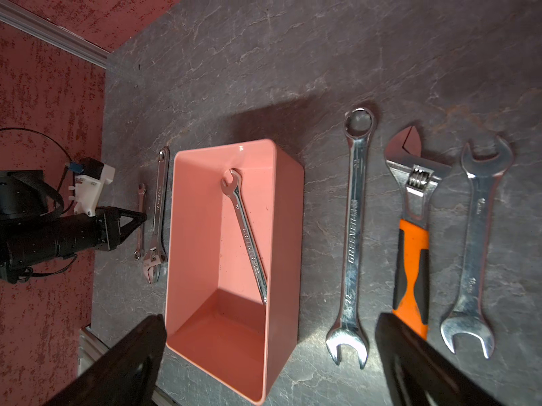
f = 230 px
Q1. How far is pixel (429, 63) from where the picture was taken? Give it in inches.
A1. 8.9 inches.

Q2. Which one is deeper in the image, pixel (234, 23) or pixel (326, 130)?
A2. Pixel (234, 23).

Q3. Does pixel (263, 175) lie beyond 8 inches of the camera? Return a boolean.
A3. True

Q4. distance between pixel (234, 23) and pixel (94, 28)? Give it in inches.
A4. 17.8 inches.

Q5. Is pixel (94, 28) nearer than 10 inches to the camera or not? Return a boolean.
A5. False

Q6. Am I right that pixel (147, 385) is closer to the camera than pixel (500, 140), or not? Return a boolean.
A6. True

